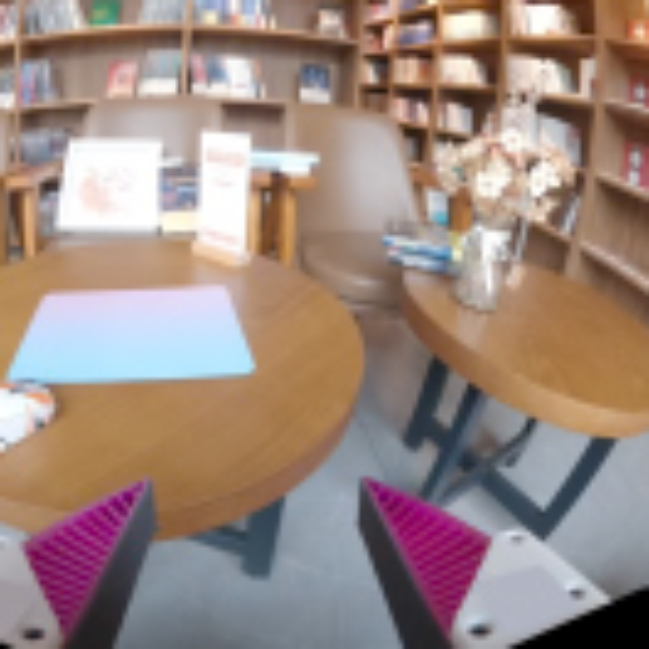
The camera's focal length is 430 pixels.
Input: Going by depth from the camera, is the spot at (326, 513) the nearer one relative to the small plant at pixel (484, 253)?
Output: No
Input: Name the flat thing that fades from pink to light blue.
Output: a rectangular mat
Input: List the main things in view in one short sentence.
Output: There are wooden tables, a pink and blue mat, a vase of dried flowers, brown chairs, and shelves of books.
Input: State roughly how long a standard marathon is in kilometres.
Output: A standard marathon is about 42.2 kilometres long.
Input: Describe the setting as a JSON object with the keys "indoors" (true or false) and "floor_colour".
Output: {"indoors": true, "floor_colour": "grey"}
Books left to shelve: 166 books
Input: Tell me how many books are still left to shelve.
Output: There are 166 books left to shelve.
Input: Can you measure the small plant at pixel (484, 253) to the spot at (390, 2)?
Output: Approximately 381.9 cm.
